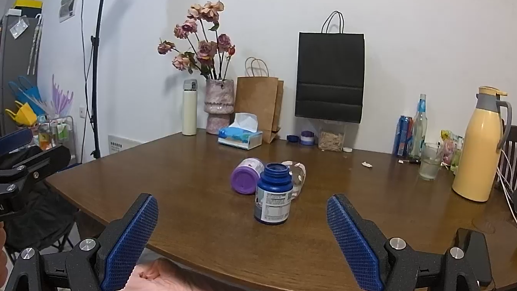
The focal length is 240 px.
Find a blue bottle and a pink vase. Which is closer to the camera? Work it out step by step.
Blue bottle: at (272, 197), depth ≈ 37.3 cm
Pink vase: at (219, 92), depth ≈ 98.9 cm
Depths: 37.3 < 98.9
Closer: blue bottle
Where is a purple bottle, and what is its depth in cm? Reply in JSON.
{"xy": [245, 177], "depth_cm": 48.9}
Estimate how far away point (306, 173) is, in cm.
63.4
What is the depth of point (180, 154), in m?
0.73
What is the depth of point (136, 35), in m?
1.26
